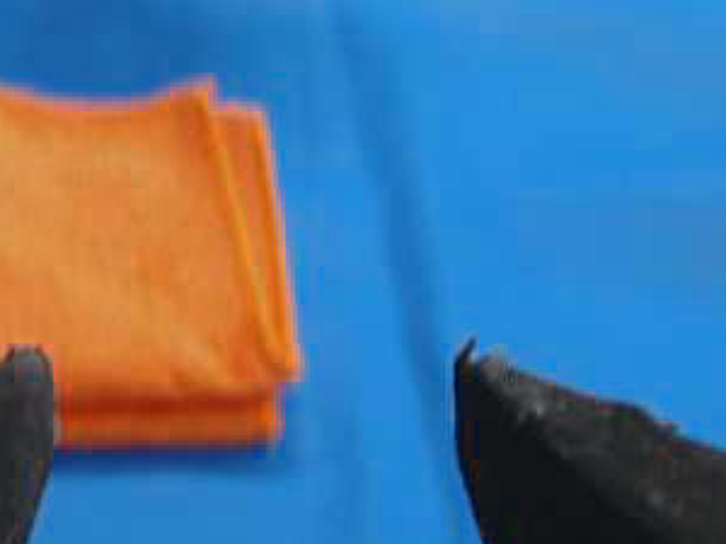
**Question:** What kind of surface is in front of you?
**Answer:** It is a bright blue surface with a faint darker crease or fold running across it.

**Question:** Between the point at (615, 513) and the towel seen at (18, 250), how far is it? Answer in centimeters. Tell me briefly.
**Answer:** The distance from the towel seen at (18, 250) to the point at (615, 513) is 35.9 centimeters.

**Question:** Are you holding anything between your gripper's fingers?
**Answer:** No, nothing is gripped

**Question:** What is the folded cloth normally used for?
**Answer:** Wiping or drying things

